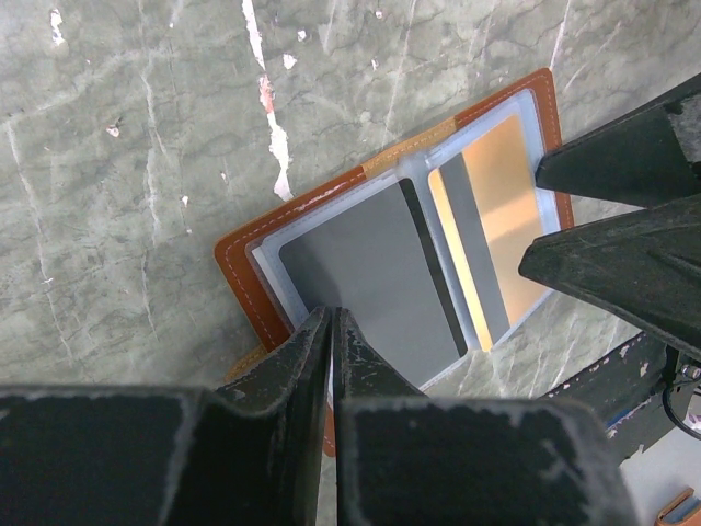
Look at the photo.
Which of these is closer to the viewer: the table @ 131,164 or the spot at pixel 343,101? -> The table @ 131,164
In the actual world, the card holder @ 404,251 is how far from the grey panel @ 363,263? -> 17 mm
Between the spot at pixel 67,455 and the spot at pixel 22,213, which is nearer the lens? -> The spot at pixel 67,455
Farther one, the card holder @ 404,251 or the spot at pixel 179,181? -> The card holder @ 404,251
